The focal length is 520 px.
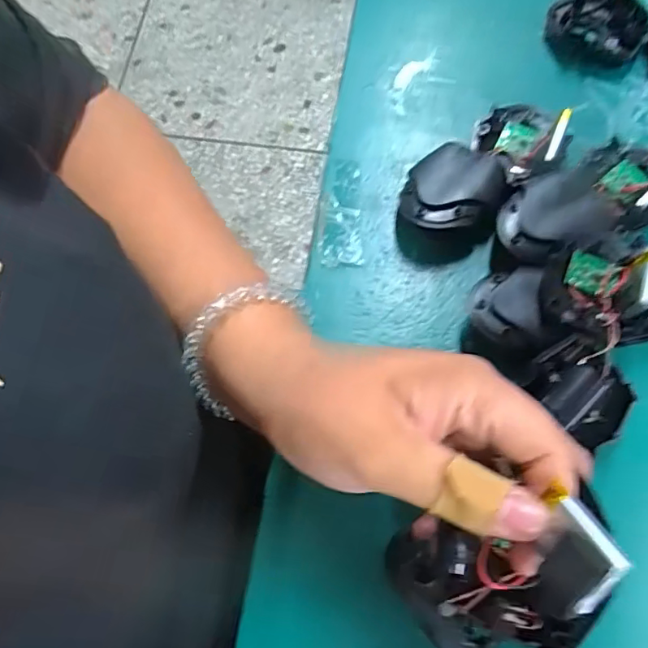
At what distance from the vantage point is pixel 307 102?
132.7 cm

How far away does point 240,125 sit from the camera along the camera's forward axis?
129.4cm

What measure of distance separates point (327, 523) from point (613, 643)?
0.458 ft

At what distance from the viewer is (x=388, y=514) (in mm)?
230

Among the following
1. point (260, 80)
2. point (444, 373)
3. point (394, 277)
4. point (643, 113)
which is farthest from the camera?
point (260, 80)

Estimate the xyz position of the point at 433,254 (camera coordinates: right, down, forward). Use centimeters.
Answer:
(6.3, -3.9, 30.1)

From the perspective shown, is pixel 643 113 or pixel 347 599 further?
pixel 643 113

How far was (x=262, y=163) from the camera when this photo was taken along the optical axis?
127.6cm

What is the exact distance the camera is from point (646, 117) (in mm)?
330

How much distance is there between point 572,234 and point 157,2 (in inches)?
61.18

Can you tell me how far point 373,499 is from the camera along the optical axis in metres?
0.231

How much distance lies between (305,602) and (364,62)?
0.332m

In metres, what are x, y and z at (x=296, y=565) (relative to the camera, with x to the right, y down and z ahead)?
(-0.013, 0.114, 0.235)

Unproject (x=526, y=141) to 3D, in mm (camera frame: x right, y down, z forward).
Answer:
(122, -108, 317)

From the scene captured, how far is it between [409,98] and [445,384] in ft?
0.777

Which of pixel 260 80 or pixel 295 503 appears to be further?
pixel 260 80

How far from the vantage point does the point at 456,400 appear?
0.169 meters

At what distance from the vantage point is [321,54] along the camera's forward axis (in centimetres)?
140.0

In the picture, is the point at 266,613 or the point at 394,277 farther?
the point at 394,277

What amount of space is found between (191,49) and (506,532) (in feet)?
5.041

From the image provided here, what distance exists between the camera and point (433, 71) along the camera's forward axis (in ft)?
1.148

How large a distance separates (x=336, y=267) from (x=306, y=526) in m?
0.142

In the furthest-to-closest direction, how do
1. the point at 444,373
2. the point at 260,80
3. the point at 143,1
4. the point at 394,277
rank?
the point at 143,1, the point at 260,80, the point at 394,277, the point at 444,373
